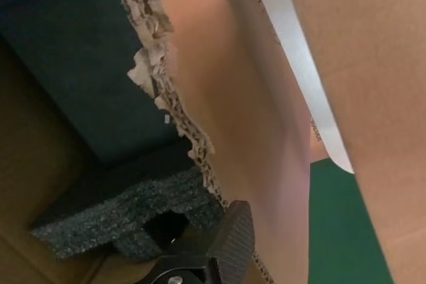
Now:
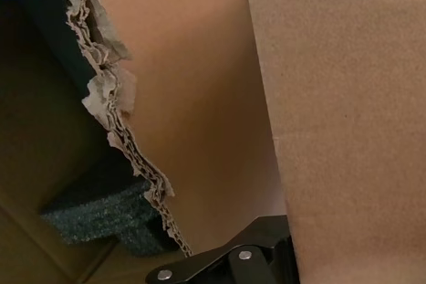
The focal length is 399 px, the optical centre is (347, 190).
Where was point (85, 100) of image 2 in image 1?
[130, 74]
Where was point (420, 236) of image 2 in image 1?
out of view
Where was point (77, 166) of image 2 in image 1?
[61, 183]
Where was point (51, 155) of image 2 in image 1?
[34, 173]
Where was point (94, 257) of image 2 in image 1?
[85, 273]
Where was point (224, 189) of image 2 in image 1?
[242, 160]
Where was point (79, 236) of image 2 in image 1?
[74, 248]
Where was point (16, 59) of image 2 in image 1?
out of view
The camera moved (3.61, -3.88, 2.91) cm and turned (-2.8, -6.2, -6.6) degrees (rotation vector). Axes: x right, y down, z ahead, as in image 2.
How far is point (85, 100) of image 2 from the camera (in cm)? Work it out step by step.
Match in image 1: (130, 74)
Lens distortion: small
Without the rotation = (130, 74) rotated by (2.8, 6.2, 6.6) degrees = (195, 38)
Disparity in x = 195 − 85 = 110 px
Pixels from centre = 195 − 347 = -152 px
Depth = (focal length × move right − pixels from centre × move ahead) / disparity = (399 × 3.61 − (-152) × 2.91) / 110 = (1440.39 − (-442.32)) / 110 = 1882.71 / 110 = 17.1 cm
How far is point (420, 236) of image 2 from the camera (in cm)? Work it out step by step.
Match in image 1: out of view, so can't triangulate
Depth ≈ 13.0 cm
